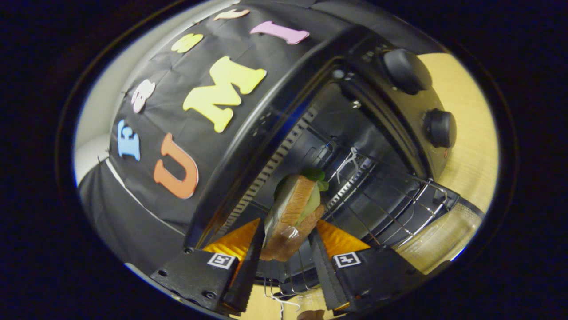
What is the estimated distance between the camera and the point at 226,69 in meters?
0.498

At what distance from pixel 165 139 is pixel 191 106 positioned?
0.832 feet

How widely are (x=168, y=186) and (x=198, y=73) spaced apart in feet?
2.383

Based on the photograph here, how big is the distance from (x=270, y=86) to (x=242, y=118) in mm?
199

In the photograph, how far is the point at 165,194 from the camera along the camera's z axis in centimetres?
61.5

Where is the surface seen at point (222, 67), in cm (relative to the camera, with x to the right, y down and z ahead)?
(-31.5, -54.9, 49.6)

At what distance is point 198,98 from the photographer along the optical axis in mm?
529

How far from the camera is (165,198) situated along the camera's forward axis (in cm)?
61.9

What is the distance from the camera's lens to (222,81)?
1.682 feet

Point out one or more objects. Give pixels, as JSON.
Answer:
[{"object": "wire rack", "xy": [391, 196]}, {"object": "light wooden table", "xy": [470, 134]}, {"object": "sandwich", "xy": [293, 217]}, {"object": "black toaster oven", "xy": [310, 79]}]

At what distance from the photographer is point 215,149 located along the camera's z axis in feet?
1.876

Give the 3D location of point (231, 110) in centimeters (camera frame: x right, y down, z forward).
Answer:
(-23.5, -26.8, 54.0)

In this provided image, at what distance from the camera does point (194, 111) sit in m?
0.541

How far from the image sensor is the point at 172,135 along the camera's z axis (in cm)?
56.0

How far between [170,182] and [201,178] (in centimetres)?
24.0
